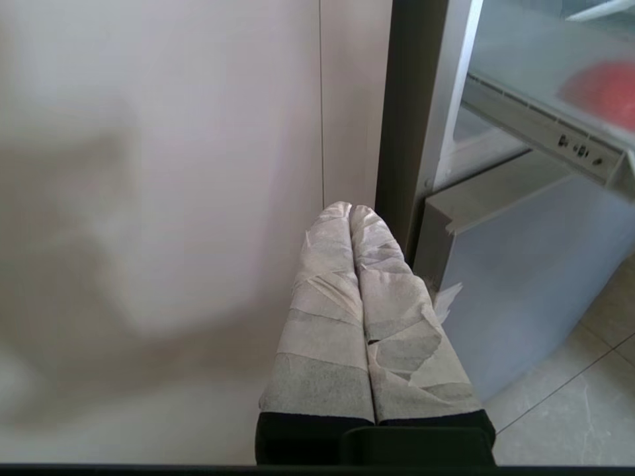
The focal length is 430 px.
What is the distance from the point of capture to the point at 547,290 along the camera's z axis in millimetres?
759

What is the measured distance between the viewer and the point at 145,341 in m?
0.437

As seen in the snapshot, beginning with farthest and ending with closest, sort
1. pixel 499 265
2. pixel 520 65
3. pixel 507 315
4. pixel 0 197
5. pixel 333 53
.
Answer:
pixel 507 315 → pixel 499 265 → pixel 520 65 → pixel 333 53 → pixel 0 197

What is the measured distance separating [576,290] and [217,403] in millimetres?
725

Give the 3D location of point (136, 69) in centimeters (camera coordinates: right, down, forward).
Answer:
(-11.4, -10.6, 27.4)

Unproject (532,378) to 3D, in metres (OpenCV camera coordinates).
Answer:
(0.559, 0.367, 1.144)

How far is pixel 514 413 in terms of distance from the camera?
1085 millimetres

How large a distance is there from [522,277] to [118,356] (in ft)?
1.777

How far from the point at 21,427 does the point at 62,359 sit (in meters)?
0.099

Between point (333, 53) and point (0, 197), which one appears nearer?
point (0, 197)

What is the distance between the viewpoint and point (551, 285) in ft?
2.480

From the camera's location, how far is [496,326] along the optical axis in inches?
28.69

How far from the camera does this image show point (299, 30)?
315 mm

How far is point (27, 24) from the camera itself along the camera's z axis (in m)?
0.231

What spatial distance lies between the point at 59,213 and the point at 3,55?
0.109 meters

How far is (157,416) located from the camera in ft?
1.761

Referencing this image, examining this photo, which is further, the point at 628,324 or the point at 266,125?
the point at 628,324

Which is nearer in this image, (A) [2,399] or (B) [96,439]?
(A) [2,399]

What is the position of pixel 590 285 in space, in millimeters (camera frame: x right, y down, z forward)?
(570, 101, 923)

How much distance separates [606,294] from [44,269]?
147.6cm

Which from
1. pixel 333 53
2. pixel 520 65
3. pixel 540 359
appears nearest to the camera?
pixel 333 53

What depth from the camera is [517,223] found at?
50.8cm

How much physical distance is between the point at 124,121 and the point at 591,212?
24.55 inches
